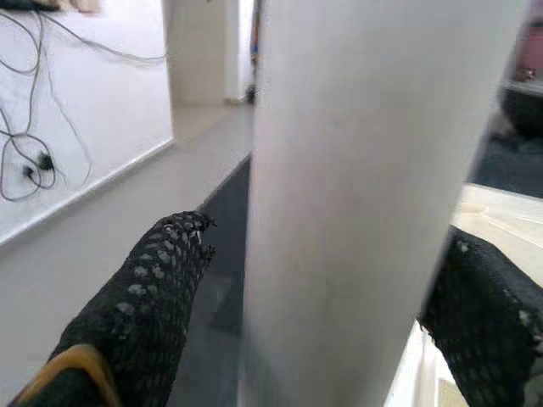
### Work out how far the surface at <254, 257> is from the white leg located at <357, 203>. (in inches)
approx. 1.0 inches

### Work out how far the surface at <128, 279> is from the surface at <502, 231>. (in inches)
approx. 12.7 inches

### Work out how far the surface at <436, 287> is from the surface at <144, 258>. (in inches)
approx. 2.5 inches

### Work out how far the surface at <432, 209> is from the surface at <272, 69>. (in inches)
approx. 1.5 inches

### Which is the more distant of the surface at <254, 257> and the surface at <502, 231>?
the surface at <502, 231>

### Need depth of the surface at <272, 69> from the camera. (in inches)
approx. 2.3 inches

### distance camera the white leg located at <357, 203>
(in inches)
approx. 2.2 inches

